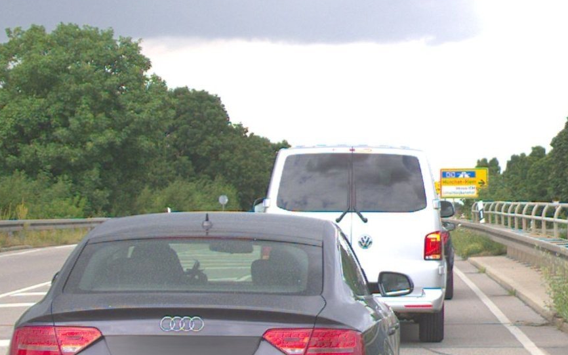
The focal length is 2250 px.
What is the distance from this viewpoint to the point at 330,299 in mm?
10020

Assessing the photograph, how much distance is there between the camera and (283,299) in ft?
32.7

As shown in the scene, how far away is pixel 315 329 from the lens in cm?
971

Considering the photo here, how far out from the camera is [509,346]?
71.0 ft

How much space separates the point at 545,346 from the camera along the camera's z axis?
21.7 m

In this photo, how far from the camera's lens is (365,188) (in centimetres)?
2166

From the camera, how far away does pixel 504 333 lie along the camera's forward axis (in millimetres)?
24104

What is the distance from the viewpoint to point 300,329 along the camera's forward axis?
963 cm

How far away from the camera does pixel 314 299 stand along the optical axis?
32.9ft
